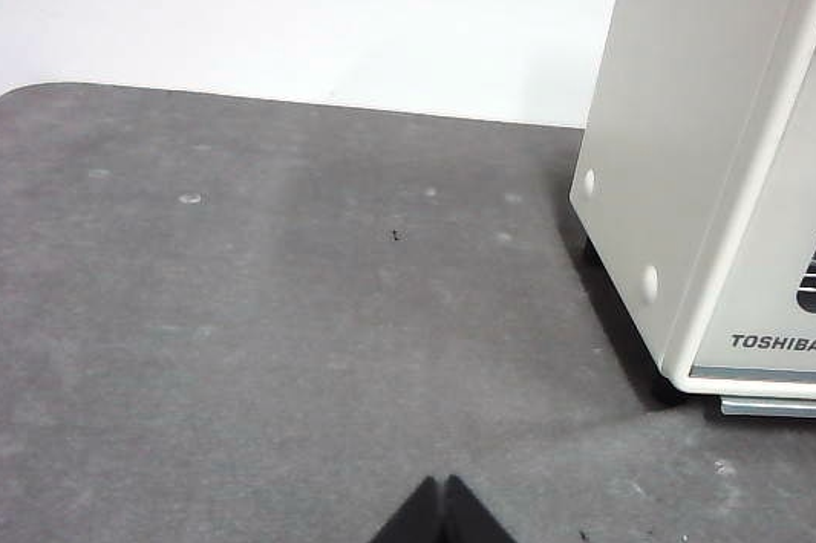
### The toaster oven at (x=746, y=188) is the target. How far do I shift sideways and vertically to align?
Lining the jaws up with the toaster oven at (x=746, y=188) requires a translation of 11.0 cm right and 2.9 cm up.

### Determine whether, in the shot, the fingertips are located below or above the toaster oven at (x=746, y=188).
The fingertips appear below the toaster oven at (x=746, y=188) in the shot.

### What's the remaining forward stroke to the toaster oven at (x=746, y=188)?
The gripper's remaining advance to be level with the toaster oven at (x=746, y=188) is 15.3 cm.

